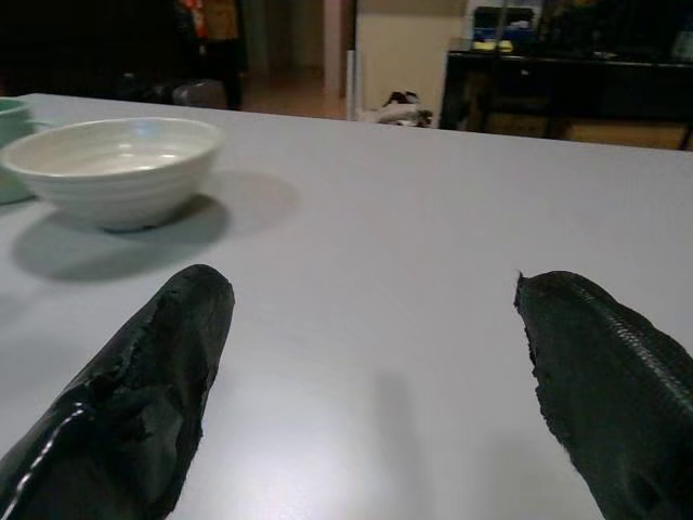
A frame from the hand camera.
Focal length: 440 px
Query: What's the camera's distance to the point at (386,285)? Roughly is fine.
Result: Close to 27 cm.
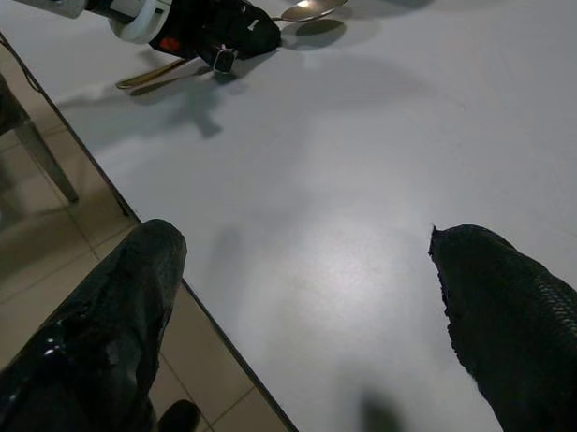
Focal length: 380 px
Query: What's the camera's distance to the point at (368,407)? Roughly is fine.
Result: Close to 17 cm.
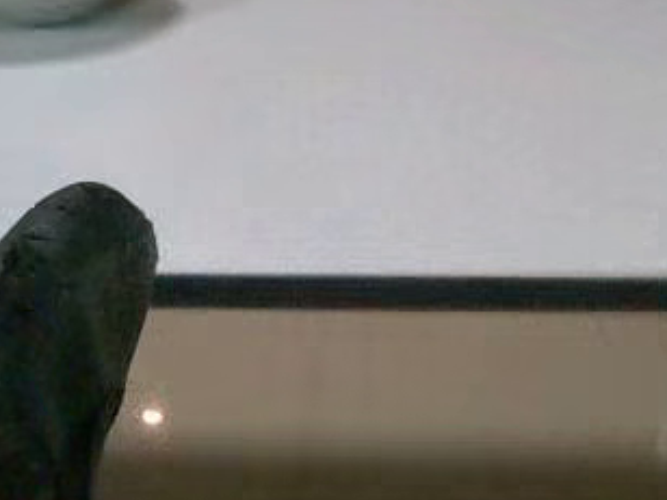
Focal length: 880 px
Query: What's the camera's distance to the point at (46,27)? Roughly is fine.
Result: Close to 52 cm.
